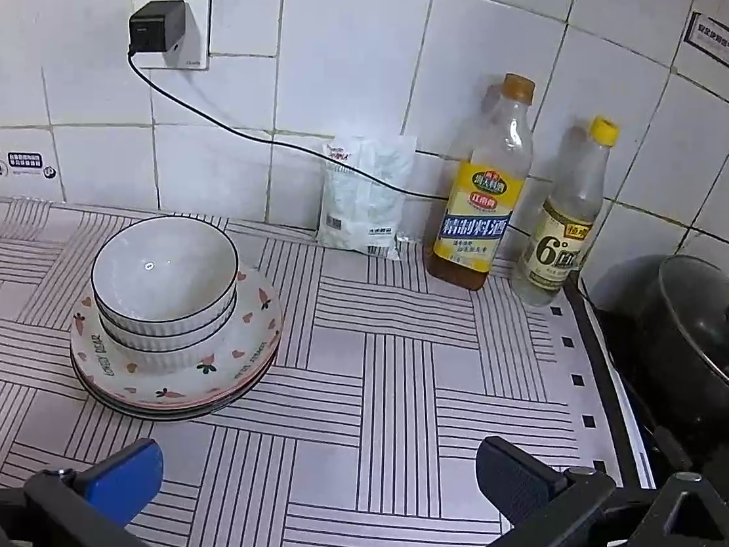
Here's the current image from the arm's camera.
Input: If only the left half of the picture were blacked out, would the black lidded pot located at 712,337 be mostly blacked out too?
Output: no
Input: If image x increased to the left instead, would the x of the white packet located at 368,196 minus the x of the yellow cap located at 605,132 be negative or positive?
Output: positive
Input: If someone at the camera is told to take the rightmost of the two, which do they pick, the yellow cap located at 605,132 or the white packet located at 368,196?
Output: the yellow cap
